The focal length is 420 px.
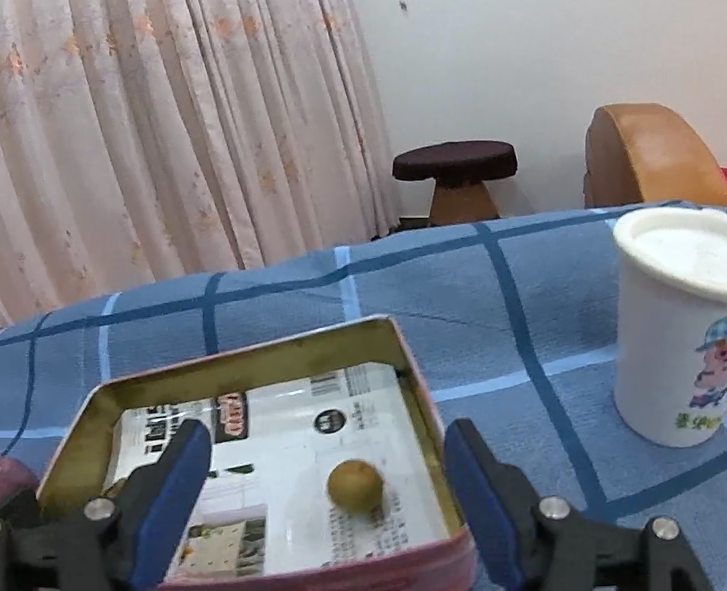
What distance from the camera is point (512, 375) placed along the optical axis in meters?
0.24

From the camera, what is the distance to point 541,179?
218.0 centimetres

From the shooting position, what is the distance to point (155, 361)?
28.5 cm

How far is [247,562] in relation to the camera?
153 millimetres

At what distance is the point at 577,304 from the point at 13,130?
4.220ft

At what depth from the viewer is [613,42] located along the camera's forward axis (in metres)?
1.57

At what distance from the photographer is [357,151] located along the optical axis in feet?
7.10

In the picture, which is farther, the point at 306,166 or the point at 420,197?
the point at 420,197

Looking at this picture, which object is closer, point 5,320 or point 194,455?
point 194,455

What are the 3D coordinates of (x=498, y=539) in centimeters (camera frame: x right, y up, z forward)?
(2.9, -4.9, 7.1)

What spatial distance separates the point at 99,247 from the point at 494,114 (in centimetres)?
205.5

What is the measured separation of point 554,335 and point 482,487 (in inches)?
7.40

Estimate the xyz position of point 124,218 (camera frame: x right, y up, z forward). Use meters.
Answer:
(-0.711, 0.242, 1.082)

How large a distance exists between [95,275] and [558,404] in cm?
123.6

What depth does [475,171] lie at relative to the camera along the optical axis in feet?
5.94

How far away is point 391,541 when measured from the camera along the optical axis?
0.15m

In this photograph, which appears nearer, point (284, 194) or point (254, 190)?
point (254, 190)
